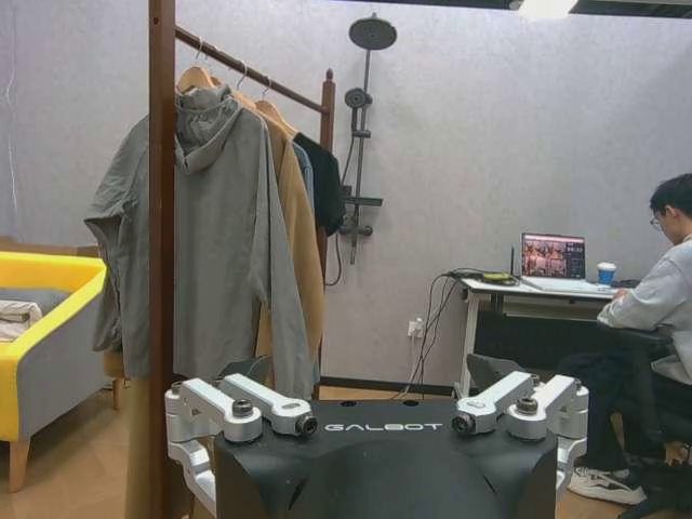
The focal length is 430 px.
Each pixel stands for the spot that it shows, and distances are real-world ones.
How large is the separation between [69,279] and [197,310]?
150.9 centimetres

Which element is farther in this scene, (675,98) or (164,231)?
(675,98)

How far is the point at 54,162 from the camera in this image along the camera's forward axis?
2569 mm

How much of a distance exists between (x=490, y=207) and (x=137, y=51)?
222.9cm

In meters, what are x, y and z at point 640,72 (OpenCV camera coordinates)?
(1.566, -1.033, 2.258)

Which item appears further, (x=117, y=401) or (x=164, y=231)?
(x=117, y=401)

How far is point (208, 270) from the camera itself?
899 millimetres

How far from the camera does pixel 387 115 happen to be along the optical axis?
92.15 inches

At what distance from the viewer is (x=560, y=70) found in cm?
227.4

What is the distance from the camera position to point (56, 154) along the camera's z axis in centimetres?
256.3

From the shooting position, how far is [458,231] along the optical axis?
2400 mm

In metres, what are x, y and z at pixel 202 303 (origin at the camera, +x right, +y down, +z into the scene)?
(-0.312, 0.081, 0.913)

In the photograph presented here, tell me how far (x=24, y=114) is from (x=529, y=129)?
295.8cm

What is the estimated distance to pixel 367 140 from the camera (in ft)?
7.745

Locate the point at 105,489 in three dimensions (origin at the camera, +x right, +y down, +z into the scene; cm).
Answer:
(-85.2, 78.5, 148.2)

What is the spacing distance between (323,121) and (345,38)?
3.420 ft

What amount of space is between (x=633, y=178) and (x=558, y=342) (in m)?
1.001

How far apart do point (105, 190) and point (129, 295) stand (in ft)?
0.800

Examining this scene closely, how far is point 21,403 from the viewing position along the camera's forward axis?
1382 mm

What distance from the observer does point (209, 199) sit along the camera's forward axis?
89.2 centimetres

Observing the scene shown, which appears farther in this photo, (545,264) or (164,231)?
(545,264)
